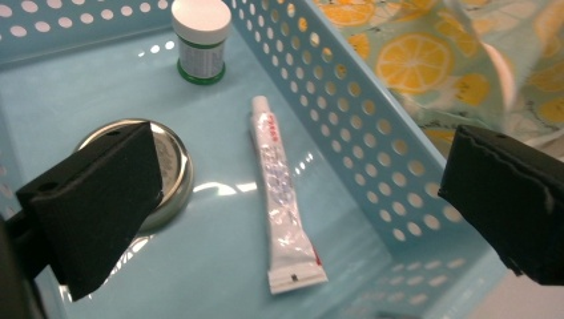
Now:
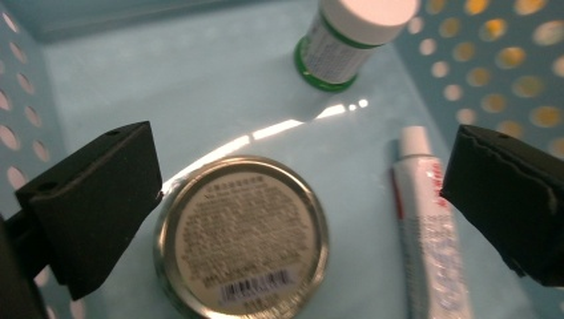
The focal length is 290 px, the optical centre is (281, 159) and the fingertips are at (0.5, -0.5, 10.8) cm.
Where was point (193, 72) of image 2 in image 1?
[106, 82]
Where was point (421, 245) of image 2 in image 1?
[261, 166]
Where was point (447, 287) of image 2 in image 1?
[281, 190]
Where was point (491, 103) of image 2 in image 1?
[305, 57]
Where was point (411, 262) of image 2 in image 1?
[261, 182]
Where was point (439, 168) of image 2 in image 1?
[273, 117]
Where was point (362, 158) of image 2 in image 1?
[228, 124]
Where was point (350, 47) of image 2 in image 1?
[197, 48]
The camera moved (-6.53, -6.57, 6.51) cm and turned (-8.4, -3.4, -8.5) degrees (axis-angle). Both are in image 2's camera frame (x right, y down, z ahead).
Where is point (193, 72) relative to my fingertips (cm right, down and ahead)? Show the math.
Same point in image 1: (106, 82)
Lens distortion: small
Corrected for the turn = (106, 82) rotated by (8.4, 3.4, 8.5) degrees = (136, 13)
Shift in y = 13 - 72 = -59 px
Pixels from centre = 13 - 159 = -146 px
Depth = (focal length × move down - pixels from centre × move ahead) / shift = (290 × (-6.57) - (-146) × 6.51) / (-59) = (-1905.3 - (-950.46)) / (-59) = -954.84 / (-59) = 16.2 cm
Right of the camera = (x - centre x) × depth / focal length = (193 - 281) × 16.2 / 290 = -4.9 cm
Down from the camera = (y - centre y) × depth / focal length = (72 - 159) × 16.2 / 290 = -4.9 cm
Offset = (right, down, depth) - fingertips = (-4.9, -4.9, 16.2) - (0.5, -0.5, 10.8) = (-5.4, -4.4, 5.4) cm
Between the fingers? no
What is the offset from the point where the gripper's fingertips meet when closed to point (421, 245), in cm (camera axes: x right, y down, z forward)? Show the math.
Same point in image 1: (261, 166)
Lens distortion: small
Corrected for the turn = (261, 166) rotated by (8.4, 3.4, 8.5) degrees = (280, 122)
Shift in x = 280 - 421 = -141 px
Pixels from centre = 280 - 281 = -1 px
Depth = (focal length × move right - pixels from centre × move ahead) / shift = (290 × (-6.53) - (-1) × 6.51) / (-141) = (-1893.7 - (-6.51)) / (-141) = -1887.19 / (-141) = 13.4 cm
Right of the camera = (x - centre x) × depth / focal length = (421 - 281) × 13.4 / 290 = 6.5 cm
Down from the camera = (y - centre y) × depth / focal length = (245 - 159) × 13.4 / 290 = 4.0 cm
Offset = (right, down, depth) - fingertips = (6.5, 4.0, 13.4) - (0.5, -0.5, 10.8) = (6.0, 4.5, 2.6) cm
Between the fingers? no
